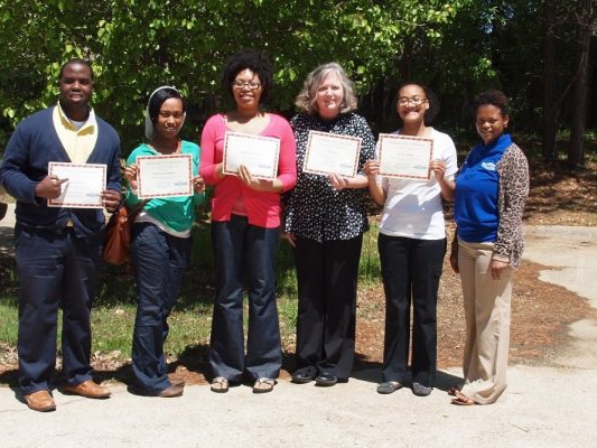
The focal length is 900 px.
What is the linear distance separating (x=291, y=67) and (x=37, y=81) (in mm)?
2396

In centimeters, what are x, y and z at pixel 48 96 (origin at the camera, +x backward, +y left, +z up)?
(-758, 211, 107)

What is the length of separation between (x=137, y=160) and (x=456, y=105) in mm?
20936

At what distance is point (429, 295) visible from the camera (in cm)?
560

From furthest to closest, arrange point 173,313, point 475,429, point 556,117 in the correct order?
point 556,117 → point 173,313 → point 475,429

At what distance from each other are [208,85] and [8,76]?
187 cm

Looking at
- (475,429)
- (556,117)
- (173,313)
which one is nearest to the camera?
(475,429)

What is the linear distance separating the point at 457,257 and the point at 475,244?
32cm

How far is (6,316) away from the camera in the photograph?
25.1 feet

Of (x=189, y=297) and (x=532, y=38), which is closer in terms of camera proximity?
(x=189, y=297)

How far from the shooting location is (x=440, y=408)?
543 centimetres

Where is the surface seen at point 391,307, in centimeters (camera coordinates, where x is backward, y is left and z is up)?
(-571, -59, -53)

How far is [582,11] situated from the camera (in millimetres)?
16576

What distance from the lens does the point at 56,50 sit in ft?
25.9

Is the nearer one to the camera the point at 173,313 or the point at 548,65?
the point at 173,313

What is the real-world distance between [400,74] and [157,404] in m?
13.7

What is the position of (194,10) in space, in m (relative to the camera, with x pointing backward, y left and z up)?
(-7.67, 0.89, 1.82)

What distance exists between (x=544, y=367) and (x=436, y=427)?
1.66m

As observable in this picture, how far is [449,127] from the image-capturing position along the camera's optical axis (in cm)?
2365

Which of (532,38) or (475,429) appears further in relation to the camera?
(532,38)

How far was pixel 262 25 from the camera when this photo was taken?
326 inches

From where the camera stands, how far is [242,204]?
553 cm

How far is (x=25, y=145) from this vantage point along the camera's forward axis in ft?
16.8
